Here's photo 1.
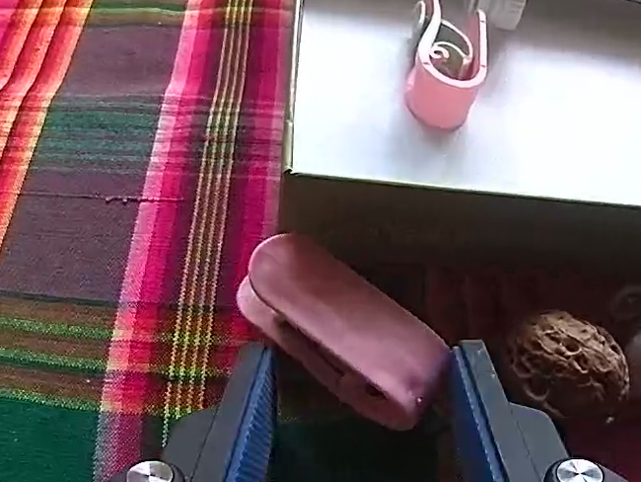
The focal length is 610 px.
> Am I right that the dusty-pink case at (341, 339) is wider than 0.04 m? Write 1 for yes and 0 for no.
0
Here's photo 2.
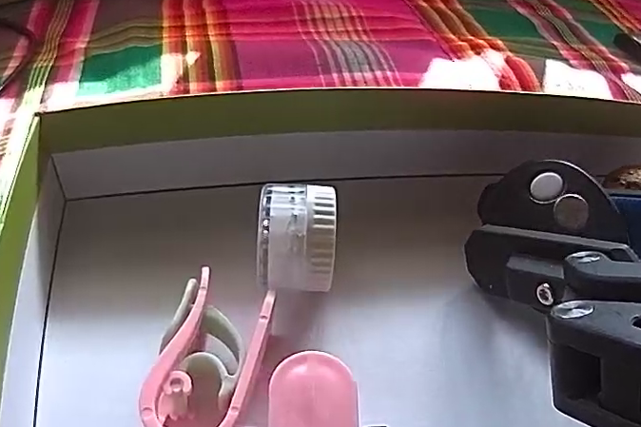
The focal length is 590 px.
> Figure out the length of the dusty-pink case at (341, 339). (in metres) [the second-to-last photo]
About 0.046 m.
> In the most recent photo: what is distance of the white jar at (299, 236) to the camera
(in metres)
Close to 0.137 m.
